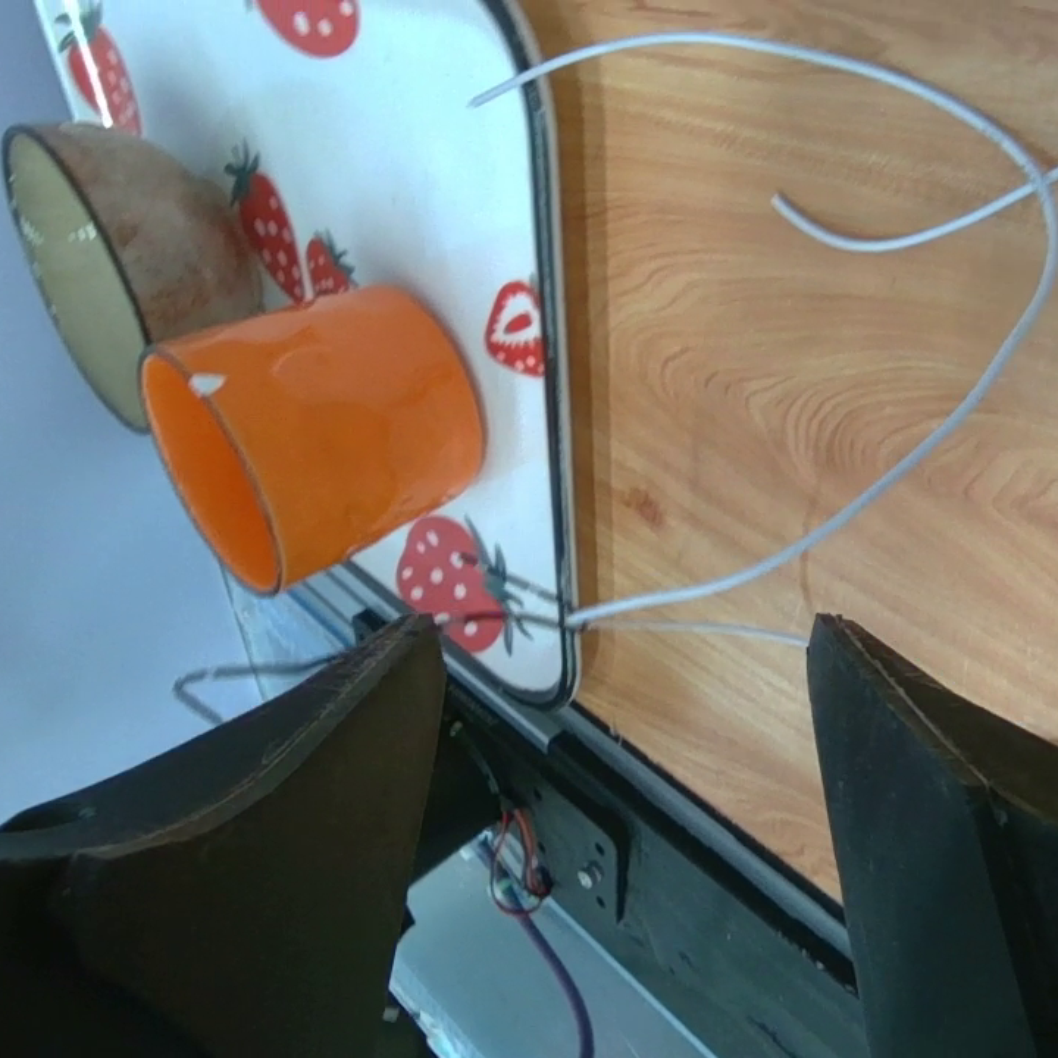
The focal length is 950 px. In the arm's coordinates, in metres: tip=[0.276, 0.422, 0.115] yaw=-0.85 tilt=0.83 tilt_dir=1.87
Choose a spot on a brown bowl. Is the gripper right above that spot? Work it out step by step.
Brown bowl: at (118, 244)
Spot straight below the gripper: (943, 430)
Gap right in the picture ≈ -0.298 m
Gap up in the picture ≈ -0.003 m
Picture right, in the arm's axes = (cos(yaw), sin(yaw)) = (cos(-0.85), sin(-0.85)) = (0.660, -0.751)
Picture up, in the arm's axes = (-sin(yaw), cos(yaw)) = (0.751, 0.660)
Move = gap right · picture right + gap up · picture up = -0.298 · (0.660, -0.751) + (-0.003) · (0.751, 0.660) = (-0.199, 0.222) m
Goal = tip + move = (0.276, 0.422) + (-0.199, 0.222) = (0.077, 0.644) m
Length of the move = √((-0.199)² + 0.222²) = 0.298 m
Lined up (within 0.02 m)? 0.298 ≥ 0.02, so no
